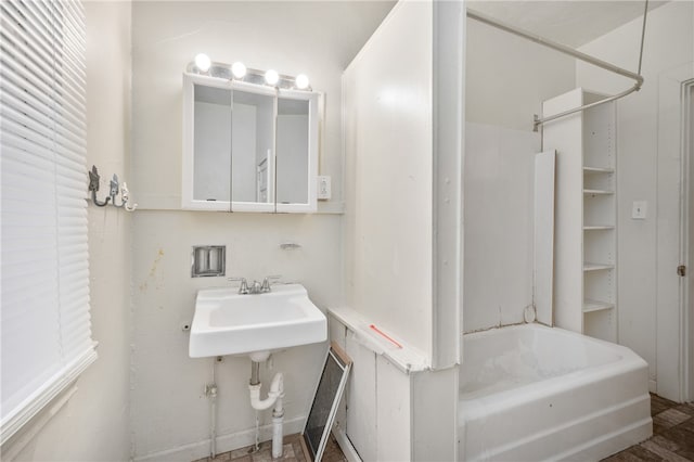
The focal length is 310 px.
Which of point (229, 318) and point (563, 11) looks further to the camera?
point (563, 11)

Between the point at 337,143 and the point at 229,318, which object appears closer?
the point at 229,318

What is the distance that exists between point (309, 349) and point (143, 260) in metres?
1.02

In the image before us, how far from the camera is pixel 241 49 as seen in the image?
1700mm

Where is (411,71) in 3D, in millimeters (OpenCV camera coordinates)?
(260, -645, 1241)

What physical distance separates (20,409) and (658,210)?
3.15 m

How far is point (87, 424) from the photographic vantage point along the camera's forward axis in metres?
1.03

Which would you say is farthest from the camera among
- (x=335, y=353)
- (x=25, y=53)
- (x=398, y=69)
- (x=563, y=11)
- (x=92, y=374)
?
(x=563, y=11)

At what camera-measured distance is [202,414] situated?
164cm

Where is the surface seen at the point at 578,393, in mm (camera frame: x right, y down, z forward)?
(1076, 753, 1430)

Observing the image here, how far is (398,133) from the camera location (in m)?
1.34

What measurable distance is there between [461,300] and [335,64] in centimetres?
157

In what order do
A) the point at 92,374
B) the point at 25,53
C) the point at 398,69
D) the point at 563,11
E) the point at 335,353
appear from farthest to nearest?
the point at 563,11 → the point at 335,353 → the point at 398,69 → the point at 92,374 → the point at 25,53

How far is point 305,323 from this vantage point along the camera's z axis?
1.31 m

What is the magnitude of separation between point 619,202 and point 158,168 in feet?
9.97

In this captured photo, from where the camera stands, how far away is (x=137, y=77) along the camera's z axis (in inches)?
59.7

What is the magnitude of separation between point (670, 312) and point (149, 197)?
10.6ft

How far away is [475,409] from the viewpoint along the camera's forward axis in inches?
49.2

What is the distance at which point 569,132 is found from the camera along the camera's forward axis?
2.08 meters

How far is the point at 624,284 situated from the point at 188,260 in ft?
9.60

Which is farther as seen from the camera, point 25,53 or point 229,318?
point 229,318

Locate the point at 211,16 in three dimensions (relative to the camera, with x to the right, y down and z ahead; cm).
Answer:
(-72, -115, 165)

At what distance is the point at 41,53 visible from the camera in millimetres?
753
